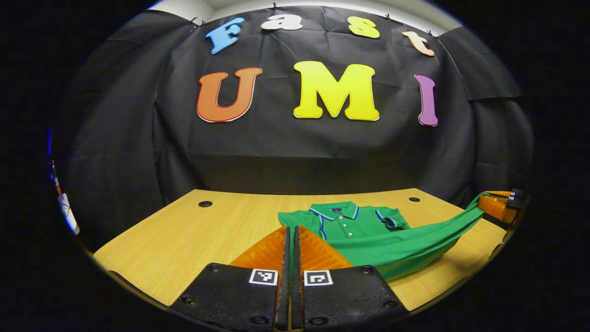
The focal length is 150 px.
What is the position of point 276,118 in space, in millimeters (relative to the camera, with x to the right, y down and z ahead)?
(-66, -209, 516)

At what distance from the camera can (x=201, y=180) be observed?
551 mm

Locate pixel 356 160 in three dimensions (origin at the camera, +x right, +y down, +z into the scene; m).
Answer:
(0.243, -0.032, 0.539)

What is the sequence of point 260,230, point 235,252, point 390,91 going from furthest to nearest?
point 390,91
point 260,230
point 235,252

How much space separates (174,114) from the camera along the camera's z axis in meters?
0.463

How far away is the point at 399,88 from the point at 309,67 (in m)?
0.451

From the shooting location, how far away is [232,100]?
0.508 metres

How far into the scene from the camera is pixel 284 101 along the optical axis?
0.514 meters

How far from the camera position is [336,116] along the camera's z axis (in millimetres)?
517

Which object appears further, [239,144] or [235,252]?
[239,144]

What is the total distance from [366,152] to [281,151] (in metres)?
0.332

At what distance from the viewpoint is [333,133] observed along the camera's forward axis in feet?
1.715

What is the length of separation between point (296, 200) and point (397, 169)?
472mm

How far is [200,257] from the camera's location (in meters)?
0.207

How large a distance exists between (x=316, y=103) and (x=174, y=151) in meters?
0.665

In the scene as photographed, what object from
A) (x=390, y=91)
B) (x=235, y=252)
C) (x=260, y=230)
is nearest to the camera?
(x=235, y=252)

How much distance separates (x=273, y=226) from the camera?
0.359 metres

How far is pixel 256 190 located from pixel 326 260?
0.493 metres

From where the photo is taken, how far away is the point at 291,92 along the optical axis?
1.677 feet

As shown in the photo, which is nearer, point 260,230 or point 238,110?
point 260,230

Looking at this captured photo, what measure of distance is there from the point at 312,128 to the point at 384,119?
0.325m

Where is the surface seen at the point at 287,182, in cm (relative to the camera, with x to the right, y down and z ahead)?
(-2.3, 6.3, 54.5)

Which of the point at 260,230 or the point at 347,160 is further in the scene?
the point at 347,160
